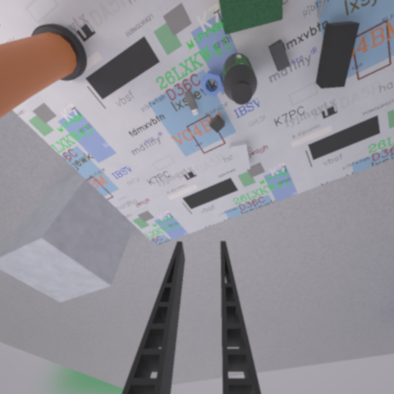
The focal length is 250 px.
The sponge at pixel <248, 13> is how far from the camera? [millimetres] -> 389
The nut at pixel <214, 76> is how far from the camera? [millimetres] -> 463
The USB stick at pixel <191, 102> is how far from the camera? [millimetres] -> 510
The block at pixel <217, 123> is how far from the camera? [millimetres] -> 517
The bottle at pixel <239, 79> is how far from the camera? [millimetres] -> 358
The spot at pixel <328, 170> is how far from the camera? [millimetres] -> 590
